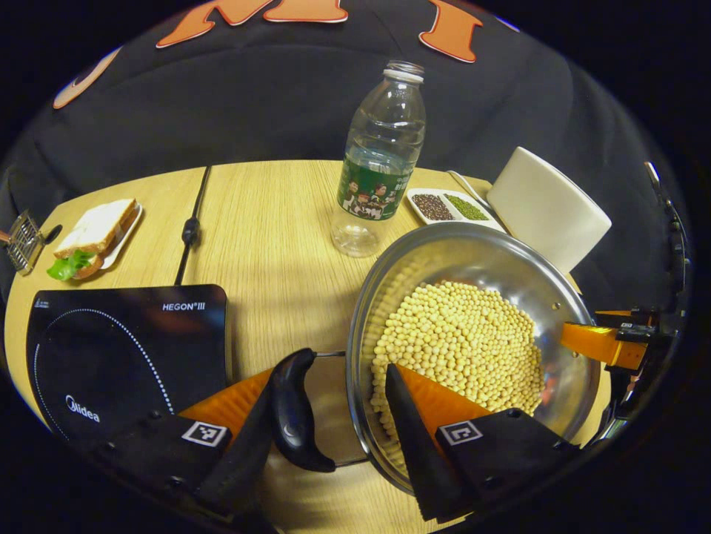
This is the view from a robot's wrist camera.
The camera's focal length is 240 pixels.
(1) Find the depth of the black loop handle at (294, 408).
Solution: Around 88 millimeters
(2) I need to know which of the surface at (341, 375) and the surface at (303, 117) is farther from the camera.
Solution: The surface at (303, 117)
(3) I need the actual distance from the surface at (330, 113) to the black loop handle at (294, 408), not the on-screen one.
Solution: Around 445 millimeters
(4) What's the range from the camera to the surface at (418, 366)?
Solution: Around 165 millimeters
